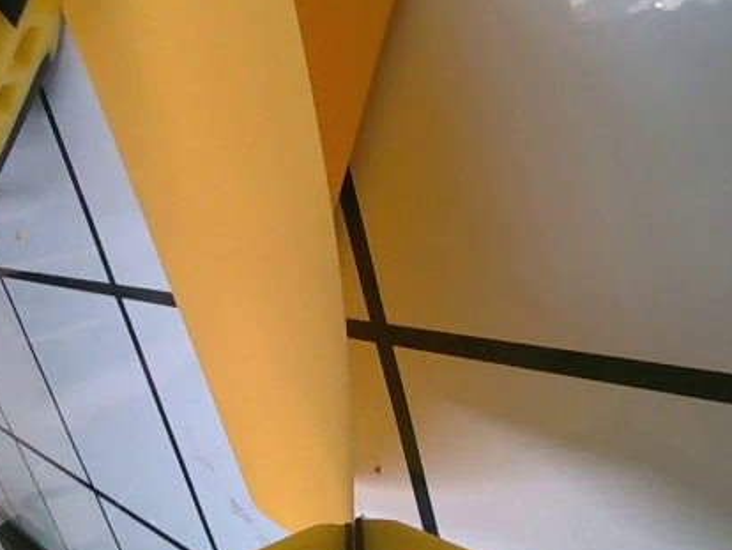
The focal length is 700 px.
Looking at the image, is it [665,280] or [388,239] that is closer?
[665,280]

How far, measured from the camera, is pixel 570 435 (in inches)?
3.89

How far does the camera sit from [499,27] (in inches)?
3.24

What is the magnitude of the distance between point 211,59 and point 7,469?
1.274 feet

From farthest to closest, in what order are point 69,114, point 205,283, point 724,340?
point 69,114 → point 205,283 → point 724,340

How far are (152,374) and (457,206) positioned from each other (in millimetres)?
127

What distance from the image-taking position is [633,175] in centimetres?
7.8

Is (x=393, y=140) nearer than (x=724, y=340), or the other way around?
(x=724, y=340)

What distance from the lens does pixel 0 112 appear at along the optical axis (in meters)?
0.14

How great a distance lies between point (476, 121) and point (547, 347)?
0.104 feet

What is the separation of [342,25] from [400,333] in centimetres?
4.9

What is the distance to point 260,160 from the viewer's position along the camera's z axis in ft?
0.36

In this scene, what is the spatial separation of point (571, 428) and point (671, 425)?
0.01 meters

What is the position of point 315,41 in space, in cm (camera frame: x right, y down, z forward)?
(-0.7, -3.0, 9.2)

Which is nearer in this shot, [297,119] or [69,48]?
[297,119]

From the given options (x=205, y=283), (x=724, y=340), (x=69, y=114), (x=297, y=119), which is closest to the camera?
(x=724, y=340)

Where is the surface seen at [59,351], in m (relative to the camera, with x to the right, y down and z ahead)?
(-0.110, 0.027, 0.246)

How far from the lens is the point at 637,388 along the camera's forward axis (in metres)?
0.09

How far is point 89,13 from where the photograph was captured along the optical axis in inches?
5.10

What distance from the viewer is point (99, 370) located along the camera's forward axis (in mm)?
225

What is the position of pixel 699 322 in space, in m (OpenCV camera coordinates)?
(0.038, 0.005, 0.080)

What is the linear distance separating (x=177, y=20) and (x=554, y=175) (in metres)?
0.06

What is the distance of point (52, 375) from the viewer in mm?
264
